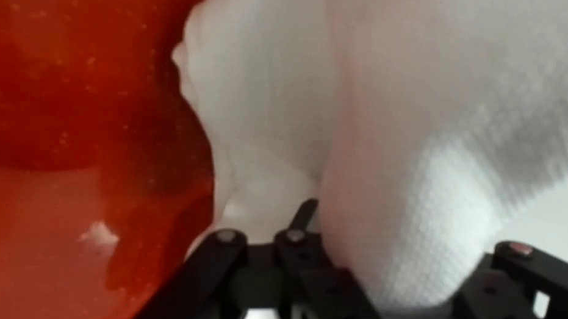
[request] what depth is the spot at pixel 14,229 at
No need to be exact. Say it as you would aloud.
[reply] One hundred thirty-eight millimetres.
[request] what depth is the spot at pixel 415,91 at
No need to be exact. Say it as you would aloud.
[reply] One hundred millimetres.
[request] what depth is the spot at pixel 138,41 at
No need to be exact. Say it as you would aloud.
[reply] One hundred forty-one millimetres.
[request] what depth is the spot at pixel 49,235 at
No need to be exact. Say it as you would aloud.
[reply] One hundred forty-six millimetres.
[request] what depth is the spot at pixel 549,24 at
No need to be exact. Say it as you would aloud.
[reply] Eighty-seven millimetres.
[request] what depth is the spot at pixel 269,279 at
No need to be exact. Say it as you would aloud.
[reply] One hundred twenty-one millimetres.
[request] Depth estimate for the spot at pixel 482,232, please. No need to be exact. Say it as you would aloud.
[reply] One hundred three millimetres.
